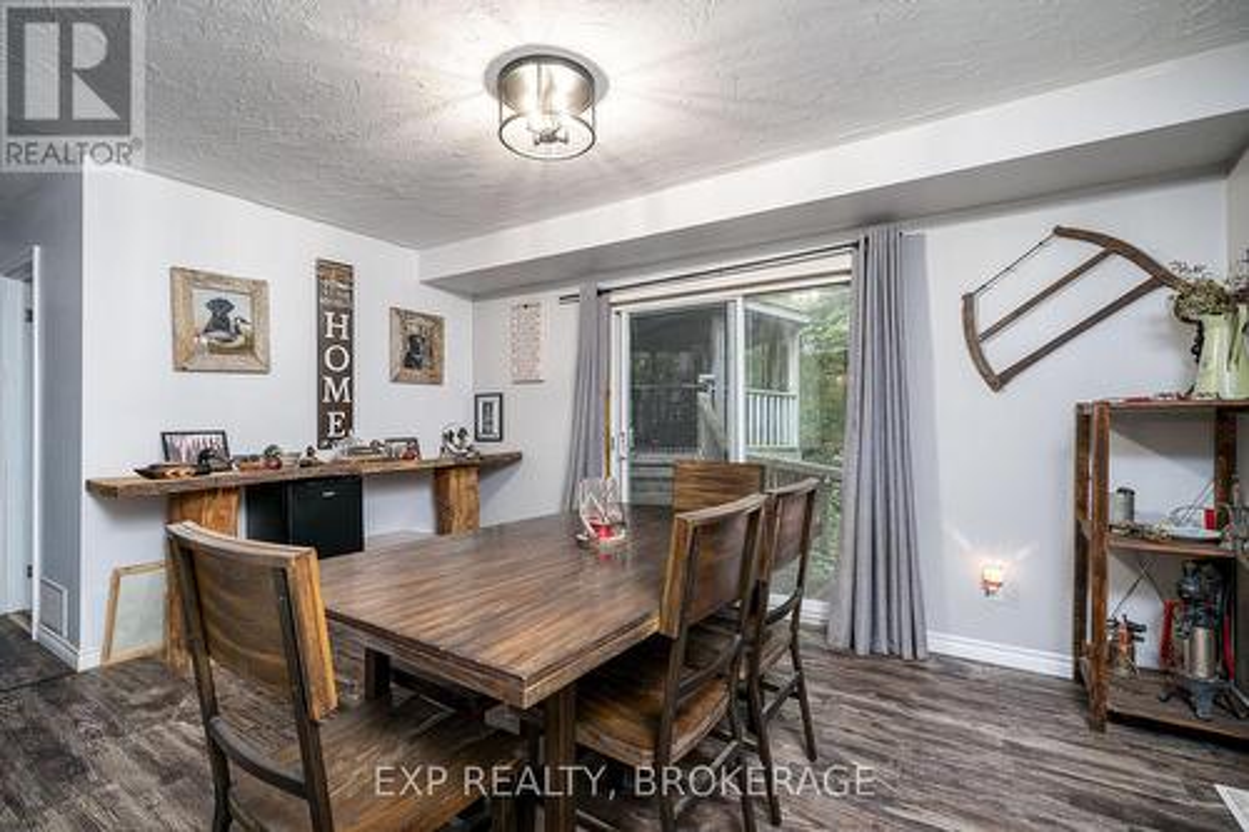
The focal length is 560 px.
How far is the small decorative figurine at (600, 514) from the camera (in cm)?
199.1
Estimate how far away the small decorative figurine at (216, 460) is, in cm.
280.3
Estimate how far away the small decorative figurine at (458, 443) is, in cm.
418.8
